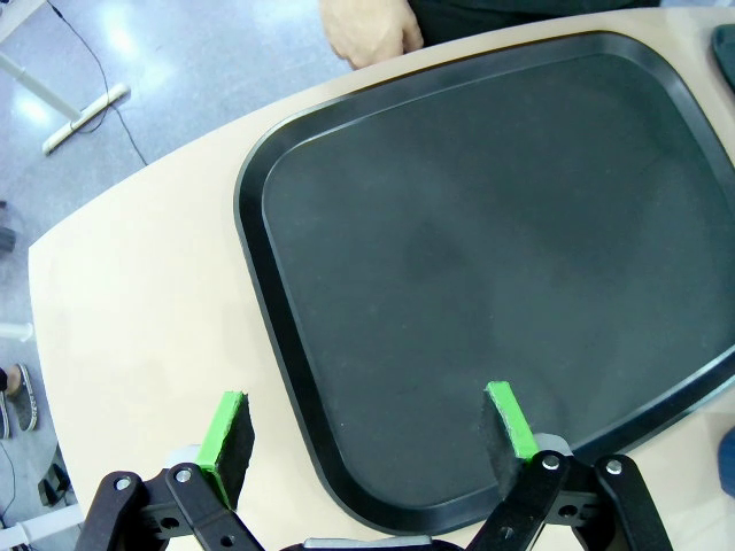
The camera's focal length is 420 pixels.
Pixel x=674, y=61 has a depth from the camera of 244 mm.
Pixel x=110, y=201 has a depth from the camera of 271 mm.
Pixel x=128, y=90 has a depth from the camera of 1374 mm.
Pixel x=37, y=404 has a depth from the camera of 1186 mm.
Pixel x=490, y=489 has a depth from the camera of 208 mm.
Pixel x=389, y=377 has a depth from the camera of 225 mm.
